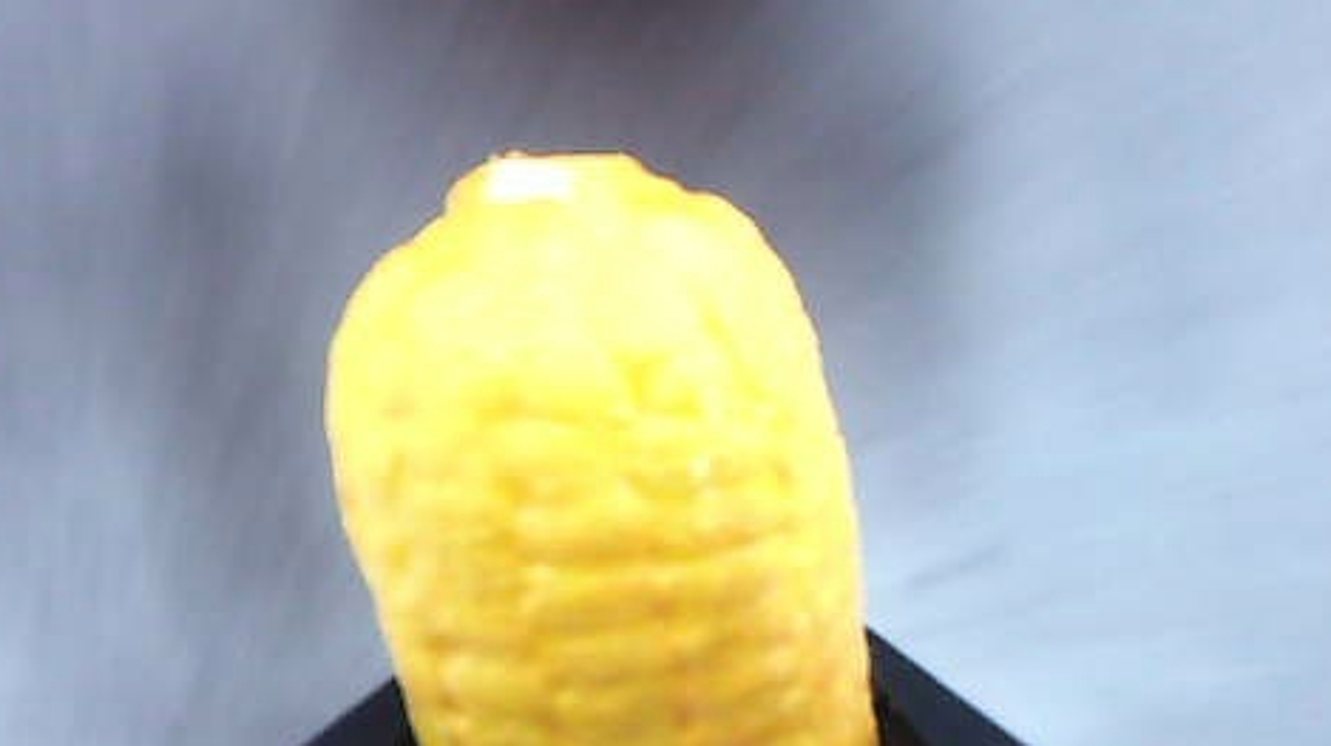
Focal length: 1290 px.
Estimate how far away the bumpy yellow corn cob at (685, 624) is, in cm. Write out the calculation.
True span ≈ 3.9 cm
Endpoints: (392, 658), (860, 604)
Span in the image = √((860 − 392)² + (658 − 604)²) = 471 px
Depth = focal length × true span / span in the image = 1290 × 3.9 / 471 = 10.7 cm
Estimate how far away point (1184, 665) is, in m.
0.21
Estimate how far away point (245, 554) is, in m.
0.19
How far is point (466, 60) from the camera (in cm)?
18.6
